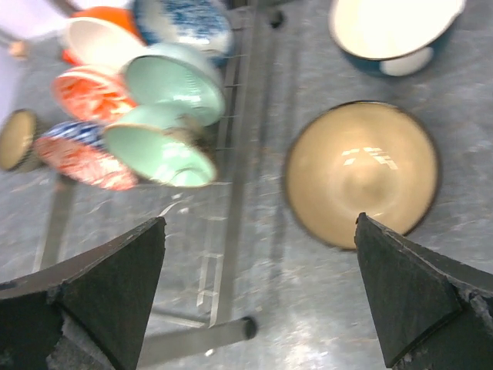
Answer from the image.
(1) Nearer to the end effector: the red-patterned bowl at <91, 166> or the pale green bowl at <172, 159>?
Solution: pale green bowl
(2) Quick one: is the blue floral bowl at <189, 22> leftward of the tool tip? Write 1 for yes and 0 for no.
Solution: 1
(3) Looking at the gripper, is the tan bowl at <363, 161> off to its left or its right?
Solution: right
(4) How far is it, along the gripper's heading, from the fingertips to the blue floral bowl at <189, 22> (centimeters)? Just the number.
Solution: 33.4
